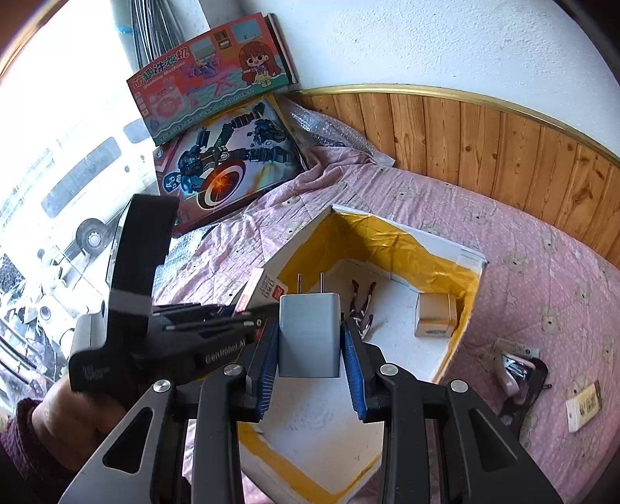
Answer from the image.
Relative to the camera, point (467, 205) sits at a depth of 43 centimeters.
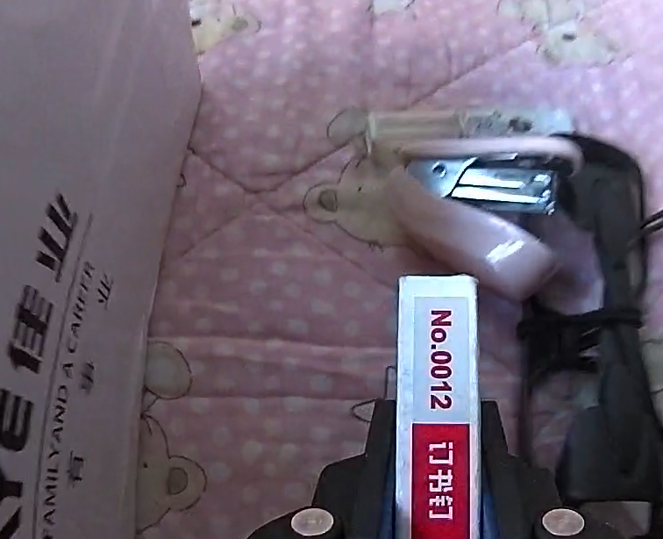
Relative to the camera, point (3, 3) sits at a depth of 7 centimeters.
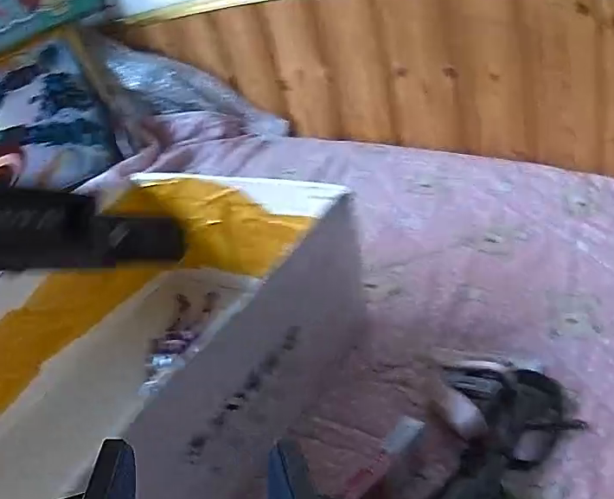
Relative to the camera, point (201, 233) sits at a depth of 47 centimeters.
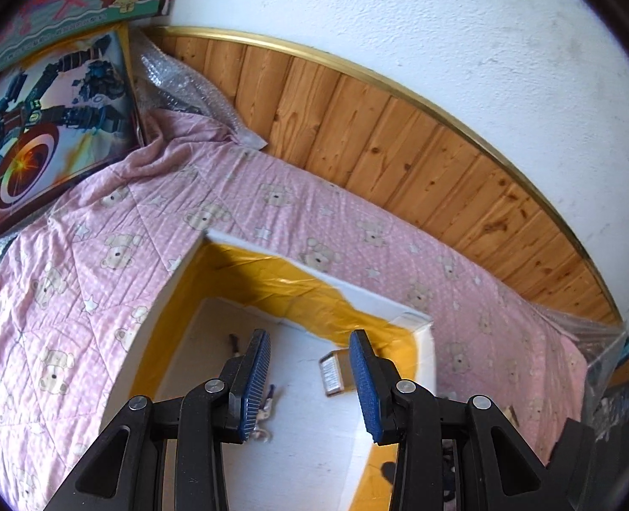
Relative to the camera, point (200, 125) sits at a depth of 43 centimeters.
